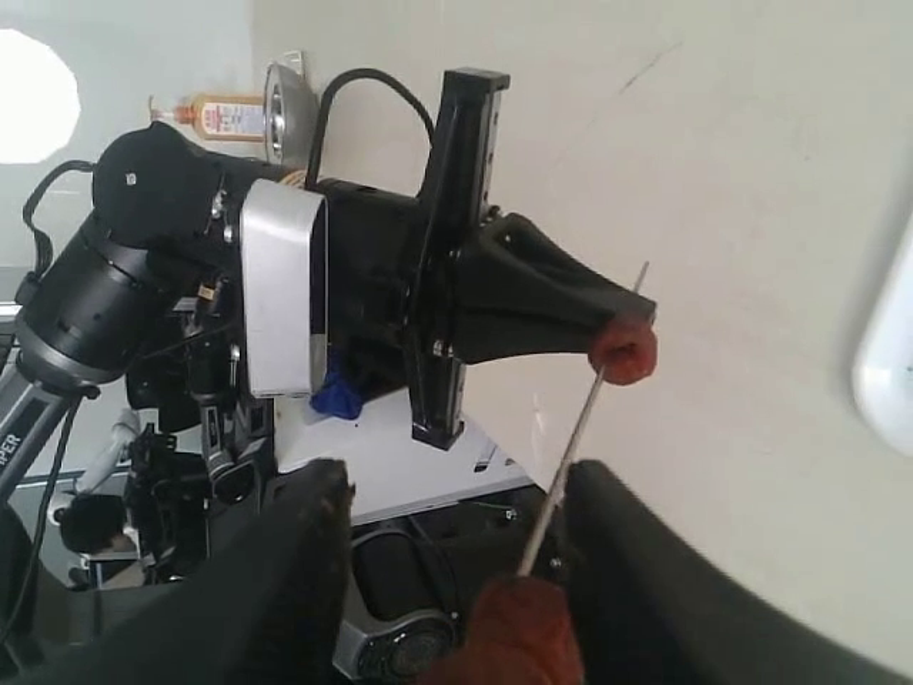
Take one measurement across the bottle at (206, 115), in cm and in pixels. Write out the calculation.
Actual span ≈ 8.8 cm
Edge pixels: (206, 138), (207, 94)
Span in pixels = sqrt((207 - 206)^2 + (138 - 94)^2) = 44 px
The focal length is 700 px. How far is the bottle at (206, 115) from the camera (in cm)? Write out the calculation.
Distance from the camera = focal length * actual span / span in pixels = 700 * 8.8 / 44 = 140.0 cm
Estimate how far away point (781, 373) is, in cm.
38.9
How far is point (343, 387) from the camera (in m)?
1.319
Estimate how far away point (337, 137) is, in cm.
119.9
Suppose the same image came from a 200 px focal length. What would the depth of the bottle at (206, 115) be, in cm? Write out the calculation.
Distance from the camera = focal length * actual span / span in pixels = 200 * 8.8 / 44 = 40.0 cm
